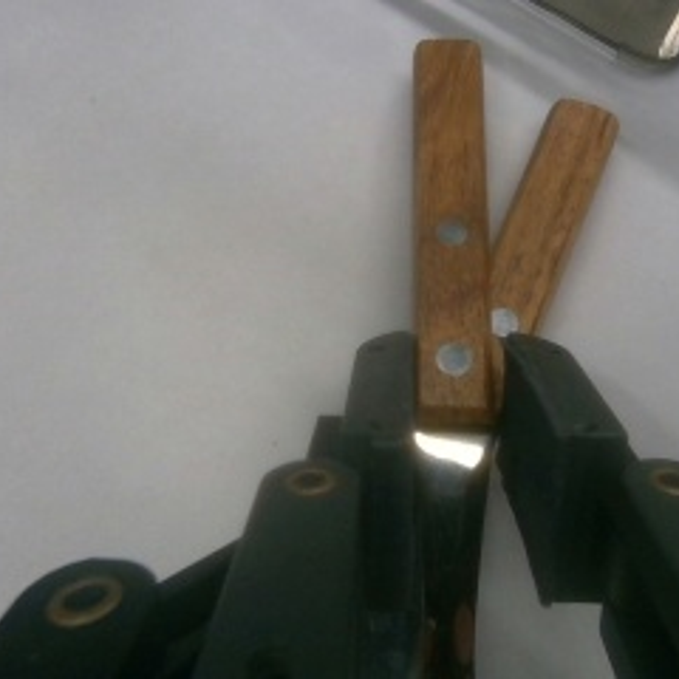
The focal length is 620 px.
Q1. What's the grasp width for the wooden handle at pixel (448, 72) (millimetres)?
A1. It measures about 11 mm.

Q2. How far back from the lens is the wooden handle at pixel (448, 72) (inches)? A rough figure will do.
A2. Its depth is about 5 in.

